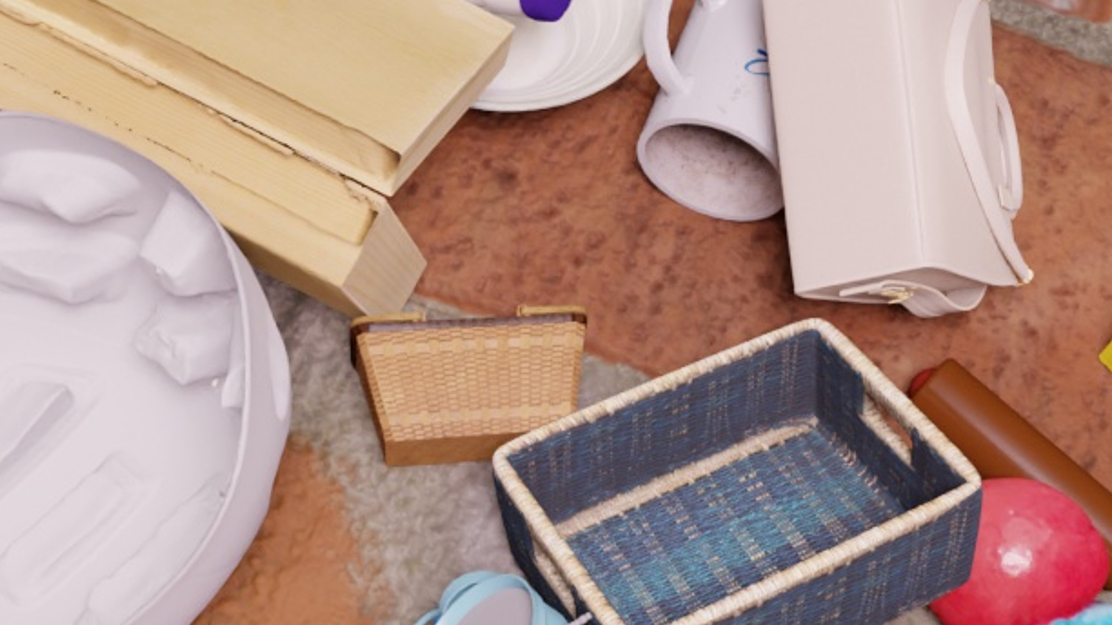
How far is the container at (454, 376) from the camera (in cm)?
81.1
